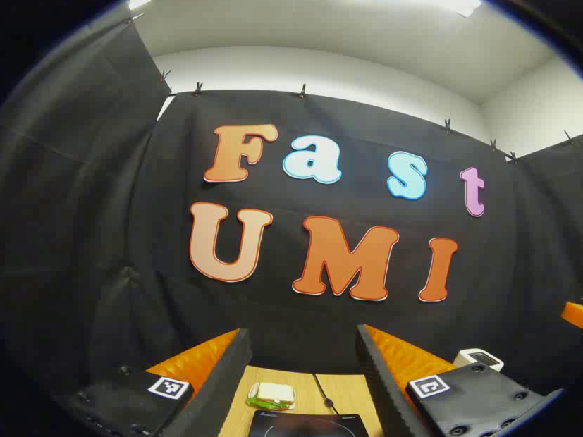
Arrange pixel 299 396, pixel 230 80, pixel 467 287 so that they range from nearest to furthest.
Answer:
pixel 299 396
pixel 467 287
pixel 230 80

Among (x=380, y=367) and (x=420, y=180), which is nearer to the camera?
(x=380, y=367)

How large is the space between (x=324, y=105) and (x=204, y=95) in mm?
558

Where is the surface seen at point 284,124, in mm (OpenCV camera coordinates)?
(-29, -420, 816)

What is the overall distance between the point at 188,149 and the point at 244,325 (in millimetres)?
786

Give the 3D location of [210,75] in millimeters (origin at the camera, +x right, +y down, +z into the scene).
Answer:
(-687, -1373, 1445)

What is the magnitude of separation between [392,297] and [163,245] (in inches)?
34.15

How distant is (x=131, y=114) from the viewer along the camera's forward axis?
681 mm

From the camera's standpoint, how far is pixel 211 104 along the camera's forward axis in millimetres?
846

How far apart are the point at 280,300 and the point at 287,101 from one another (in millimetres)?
890

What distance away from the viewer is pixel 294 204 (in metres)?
0.750

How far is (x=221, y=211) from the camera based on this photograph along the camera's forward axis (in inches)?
29.35

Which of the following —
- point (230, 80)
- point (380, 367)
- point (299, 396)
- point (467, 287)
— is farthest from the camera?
point (230, 80)

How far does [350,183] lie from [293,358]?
2.473 ft

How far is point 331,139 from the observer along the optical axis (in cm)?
79.4

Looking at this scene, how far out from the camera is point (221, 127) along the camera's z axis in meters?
0.825

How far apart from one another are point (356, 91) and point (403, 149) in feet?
3.409

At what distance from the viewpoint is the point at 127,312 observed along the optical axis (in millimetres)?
678

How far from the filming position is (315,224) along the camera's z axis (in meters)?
0.731

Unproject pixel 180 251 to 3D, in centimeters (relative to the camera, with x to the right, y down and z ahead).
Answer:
(-40.2, 13.0, 73.9)

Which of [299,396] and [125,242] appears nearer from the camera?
[299,396]

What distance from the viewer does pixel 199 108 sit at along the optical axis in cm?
84.3

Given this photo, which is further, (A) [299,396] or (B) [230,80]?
(B) [230,80]
